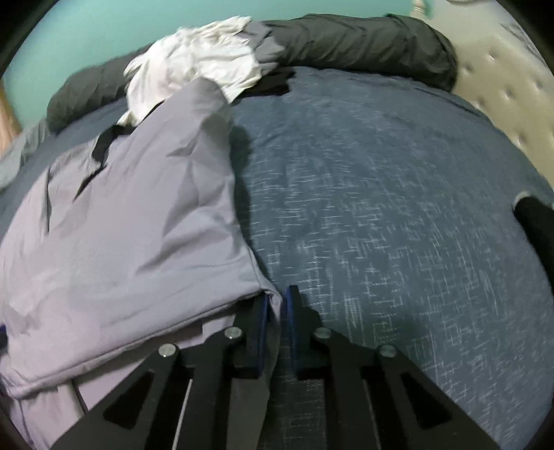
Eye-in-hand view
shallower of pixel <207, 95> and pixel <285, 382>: pixel <285, 382>
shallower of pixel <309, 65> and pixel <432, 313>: pixel <432, 313>
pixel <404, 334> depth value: 8.5 centimeters
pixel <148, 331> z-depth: 8.3 centimeters
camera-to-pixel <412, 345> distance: 8.1 centimeters
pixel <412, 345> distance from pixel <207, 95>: 24.3 centimeters
